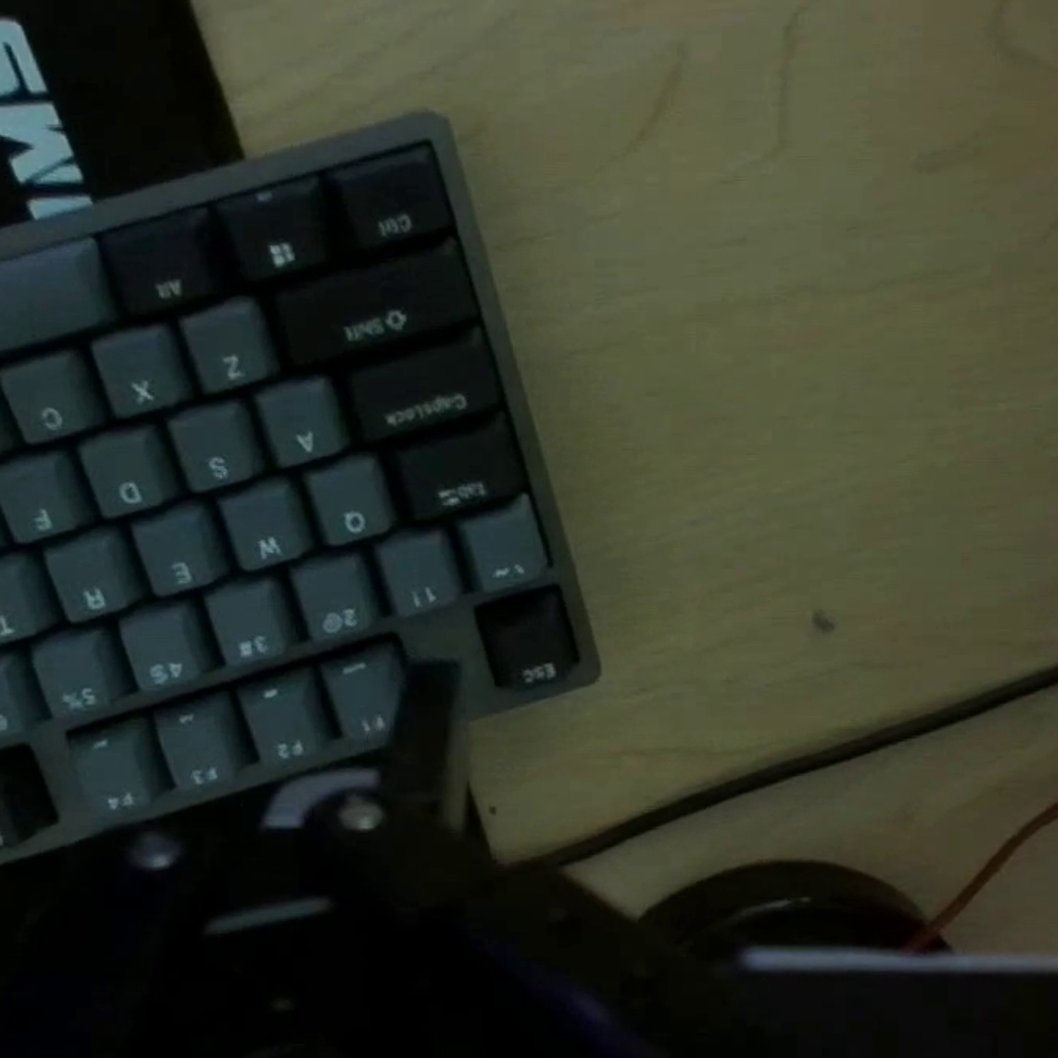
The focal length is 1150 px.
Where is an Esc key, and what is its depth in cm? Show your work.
Pixel: (526, 635)
Endpoints: (517, 598), (541, 689)
Size in pixels = √((541 - 517)² + (689 - 598)²) = 94 px
Actual size ≈ 2.2 cm
Depth = focal length × actual size / size in pixels = 1150 × 2.2 / 94 = 26.9 cm
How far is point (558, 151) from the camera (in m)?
0.269
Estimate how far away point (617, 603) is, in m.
0.304
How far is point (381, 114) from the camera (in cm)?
26.2
